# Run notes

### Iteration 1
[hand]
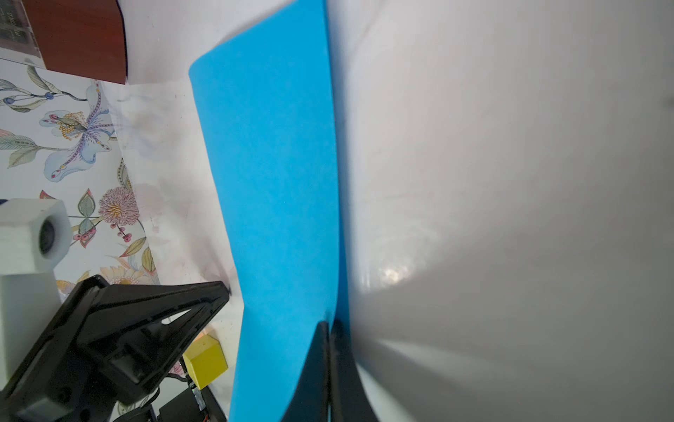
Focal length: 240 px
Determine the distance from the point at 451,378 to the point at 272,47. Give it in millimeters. 105mm
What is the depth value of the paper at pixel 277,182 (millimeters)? 93mm
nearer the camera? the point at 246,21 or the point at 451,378 the point at 451,378

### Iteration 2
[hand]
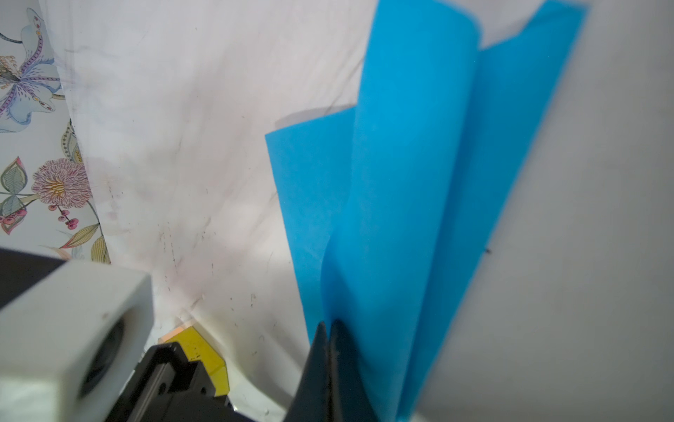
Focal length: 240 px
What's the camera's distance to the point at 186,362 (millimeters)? 132mm
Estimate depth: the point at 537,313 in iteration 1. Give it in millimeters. 46mm
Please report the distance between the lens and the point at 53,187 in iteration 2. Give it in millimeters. 450mm
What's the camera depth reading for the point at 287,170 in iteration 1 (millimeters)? 87mm
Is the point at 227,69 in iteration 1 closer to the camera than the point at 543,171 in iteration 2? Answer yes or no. no
